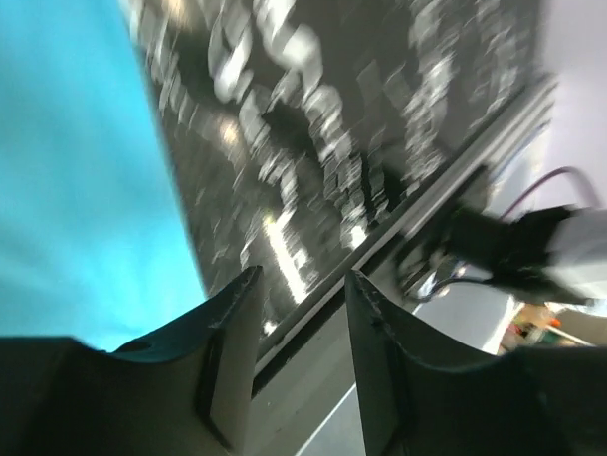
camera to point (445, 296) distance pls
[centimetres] Roughly 53.5 cm.
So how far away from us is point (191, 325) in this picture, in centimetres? Roughly 8.9 cm.
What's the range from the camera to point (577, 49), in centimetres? Roughly 51.7 cm.
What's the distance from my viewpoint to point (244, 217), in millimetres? Roughly 244 mm.
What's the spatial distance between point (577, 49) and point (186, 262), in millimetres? Roughly 591 mm.
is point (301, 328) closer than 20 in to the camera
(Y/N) Y.
